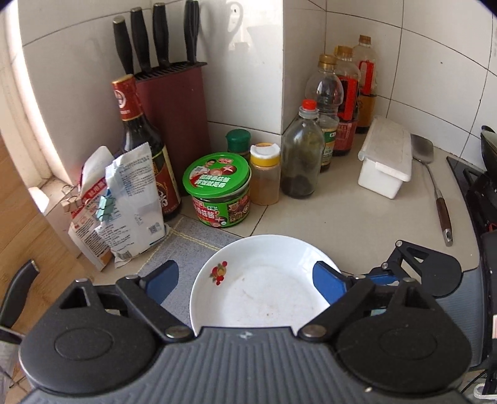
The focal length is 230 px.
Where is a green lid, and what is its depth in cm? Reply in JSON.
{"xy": [216, 174], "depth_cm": 34.0}
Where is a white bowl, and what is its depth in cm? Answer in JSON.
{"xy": [266, 288], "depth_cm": 27.2}
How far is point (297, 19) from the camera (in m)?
0.272
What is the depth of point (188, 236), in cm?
35.7
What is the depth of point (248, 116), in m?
0.374
